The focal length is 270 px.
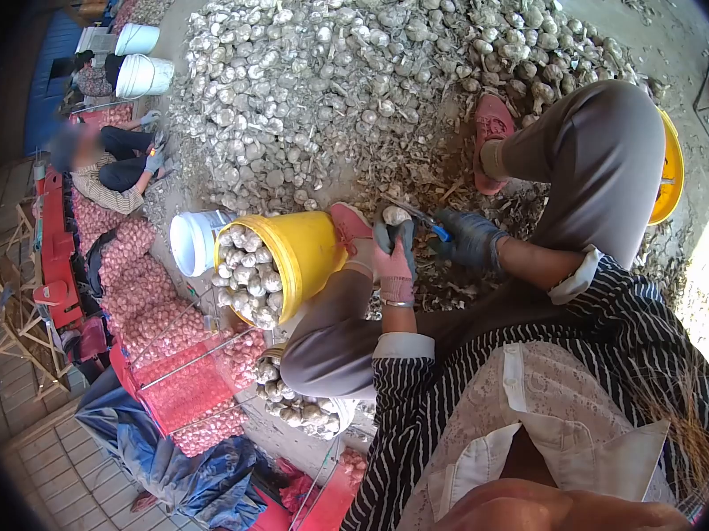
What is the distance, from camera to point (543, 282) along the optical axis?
1.046ft

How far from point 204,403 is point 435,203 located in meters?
1.781

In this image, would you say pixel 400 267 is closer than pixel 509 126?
Yes

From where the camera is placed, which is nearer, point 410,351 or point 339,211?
point 410,351

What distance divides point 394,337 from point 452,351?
3.98 inches

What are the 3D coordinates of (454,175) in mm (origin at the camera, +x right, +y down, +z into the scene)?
(258, -237, 649)

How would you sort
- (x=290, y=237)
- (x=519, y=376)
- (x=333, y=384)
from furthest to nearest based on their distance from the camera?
(x=290, y=237) → (x=333, y=384) → (x=519, y=376)

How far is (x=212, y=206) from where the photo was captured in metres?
1.169

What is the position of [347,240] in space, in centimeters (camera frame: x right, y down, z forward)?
(-1.9, -7.0, 75.4)

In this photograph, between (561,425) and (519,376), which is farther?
(519,376)

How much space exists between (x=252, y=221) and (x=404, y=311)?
1.372ft

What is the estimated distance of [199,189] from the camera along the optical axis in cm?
119.1

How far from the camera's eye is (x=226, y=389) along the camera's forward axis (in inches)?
61.73

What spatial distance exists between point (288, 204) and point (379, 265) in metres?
0.607

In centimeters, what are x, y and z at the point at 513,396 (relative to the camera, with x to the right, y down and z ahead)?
(15.0, 12.7, 20.6)

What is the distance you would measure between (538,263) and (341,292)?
0.455 m

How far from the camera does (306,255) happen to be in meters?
0.659

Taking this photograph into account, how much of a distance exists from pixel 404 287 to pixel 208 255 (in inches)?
32.15

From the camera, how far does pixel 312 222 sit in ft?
2.479

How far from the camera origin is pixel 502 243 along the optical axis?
354mm

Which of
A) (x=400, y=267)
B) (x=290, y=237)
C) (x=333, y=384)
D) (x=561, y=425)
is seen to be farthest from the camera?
(x=290, y=237)

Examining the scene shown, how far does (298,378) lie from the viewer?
0.505 metres

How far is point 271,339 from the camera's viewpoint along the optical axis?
1.206 m
